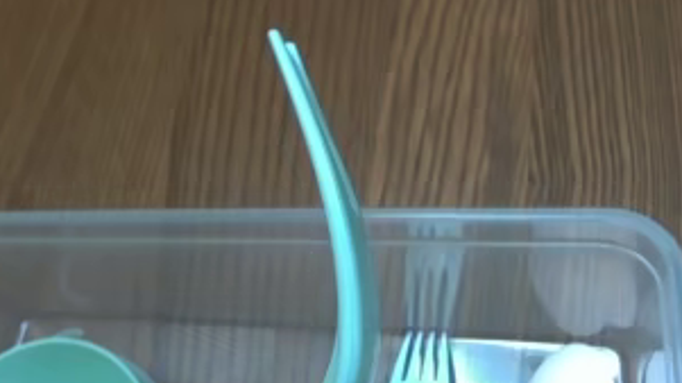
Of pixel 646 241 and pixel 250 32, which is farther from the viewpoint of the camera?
pixel 250 32

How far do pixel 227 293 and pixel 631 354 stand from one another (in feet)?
0.529

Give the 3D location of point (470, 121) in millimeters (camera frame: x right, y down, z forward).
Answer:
(60, -33, 351)

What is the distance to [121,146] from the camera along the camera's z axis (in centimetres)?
41.4

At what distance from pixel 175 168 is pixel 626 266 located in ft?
0.815

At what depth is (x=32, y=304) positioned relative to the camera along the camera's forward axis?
13.94 inches

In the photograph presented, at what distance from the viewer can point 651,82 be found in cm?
33.1

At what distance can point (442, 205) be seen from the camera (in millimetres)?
336

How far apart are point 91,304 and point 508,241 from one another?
0.694 feet

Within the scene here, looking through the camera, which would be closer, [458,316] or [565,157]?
[458,316]

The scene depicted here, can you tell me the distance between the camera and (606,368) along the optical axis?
0.274 meters

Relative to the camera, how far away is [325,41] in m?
0.401

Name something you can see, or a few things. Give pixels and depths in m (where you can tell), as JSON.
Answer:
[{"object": "thin curved teal utensil", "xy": [345, 250]}, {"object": "container", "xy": [263, 227], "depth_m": 0.246}]

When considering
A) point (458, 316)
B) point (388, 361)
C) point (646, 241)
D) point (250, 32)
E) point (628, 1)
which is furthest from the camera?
point (250, 32)

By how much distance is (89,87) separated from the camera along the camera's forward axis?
1.459ft

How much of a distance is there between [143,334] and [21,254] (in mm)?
81

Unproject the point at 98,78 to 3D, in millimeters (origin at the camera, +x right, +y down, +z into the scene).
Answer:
(-147, -68, 445)

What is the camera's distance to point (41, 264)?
30.3cm
